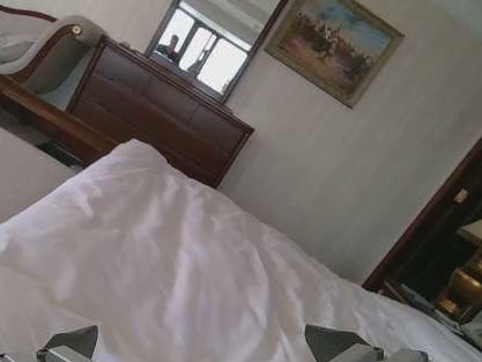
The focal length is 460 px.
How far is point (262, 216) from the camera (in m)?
3.687
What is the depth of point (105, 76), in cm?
296.7
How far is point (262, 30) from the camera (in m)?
3.251
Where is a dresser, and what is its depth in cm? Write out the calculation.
Position in the image: (127, 97)
Opposite edges: (85, 71), (231, 161)
Apparent span = sqrt((231 - 85)^2 + (161 - 71)^2) = 172 px
Physical span: about 112.5 cm
Distance = focal length * physical span / apparent span = 460 * 112.5 / 172 = 300.9 cm
